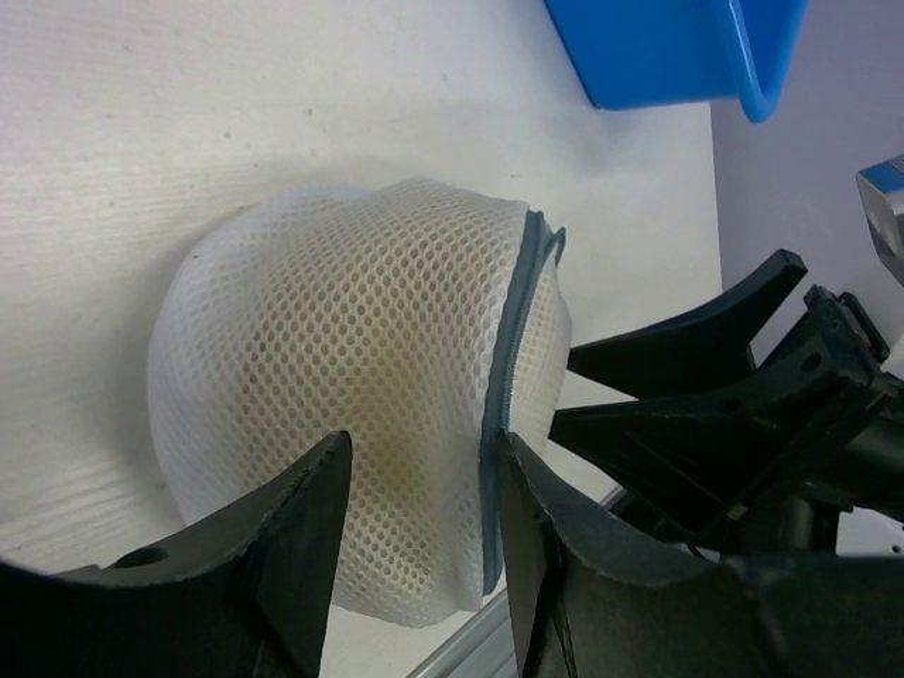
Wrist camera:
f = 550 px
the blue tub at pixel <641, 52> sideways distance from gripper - 13.6 centimeters to the right
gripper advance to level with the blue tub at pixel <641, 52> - 32.0 centimeters
